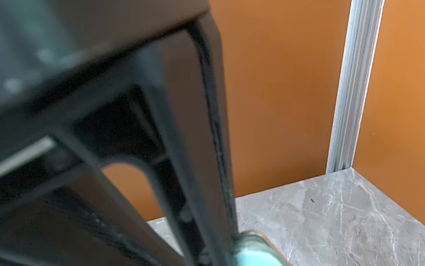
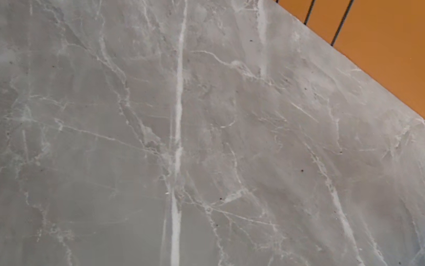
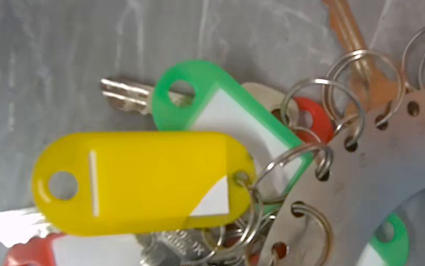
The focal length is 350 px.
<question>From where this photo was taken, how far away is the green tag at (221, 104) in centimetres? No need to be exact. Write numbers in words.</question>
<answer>nine centimetres</answer>
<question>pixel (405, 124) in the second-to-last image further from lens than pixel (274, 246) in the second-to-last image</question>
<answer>yes</answer>
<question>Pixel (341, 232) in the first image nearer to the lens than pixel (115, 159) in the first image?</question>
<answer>no</answer>
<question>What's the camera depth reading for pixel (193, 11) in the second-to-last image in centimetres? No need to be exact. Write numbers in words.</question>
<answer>thirty-six centimetres</answer>
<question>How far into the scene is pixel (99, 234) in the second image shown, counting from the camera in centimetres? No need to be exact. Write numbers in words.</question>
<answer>twenty-three centimetres</answer>
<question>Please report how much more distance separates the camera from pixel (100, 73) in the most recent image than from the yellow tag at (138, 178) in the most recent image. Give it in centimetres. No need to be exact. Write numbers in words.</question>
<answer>two centimetres</answer>
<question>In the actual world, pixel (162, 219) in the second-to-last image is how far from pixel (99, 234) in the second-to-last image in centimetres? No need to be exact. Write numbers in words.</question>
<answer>four centimetres</answer>
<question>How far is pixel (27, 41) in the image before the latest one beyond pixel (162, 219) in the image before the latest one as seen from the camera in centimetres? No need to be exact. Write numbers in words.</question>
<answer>seven centimetres</answer>
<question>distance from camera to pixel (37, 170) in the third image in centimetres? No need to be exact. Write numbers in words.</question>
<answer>nine centimetres</answer>
